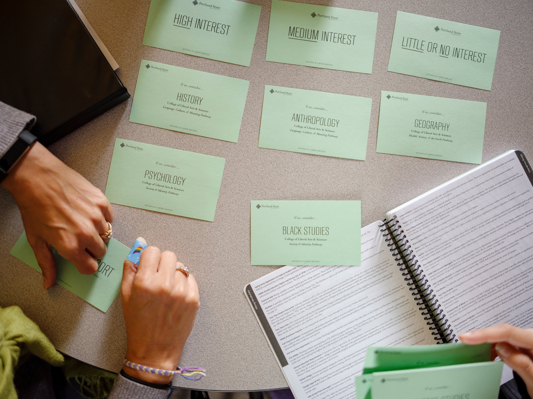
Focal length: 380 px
Operator: What does the metal spiral binding measure across? Round it.
Robot: For the metal spiral binding, the width is 2 centimetres.
Operator: what is distance between the woven friendship bracelet at (179, 371) and the metal spiral binding at (416, 281)
Round it.
Robot: Straight-line distance, the woven friendship bracelet at (179, 371) to the metal spiral binding at (416, 281): 27 centimetres.
Operator: Whats the length of the woven friendship bracelet
Round it.
Robot: Measured along its longest side, the woven friendship bracelet is about 9 centimetres.
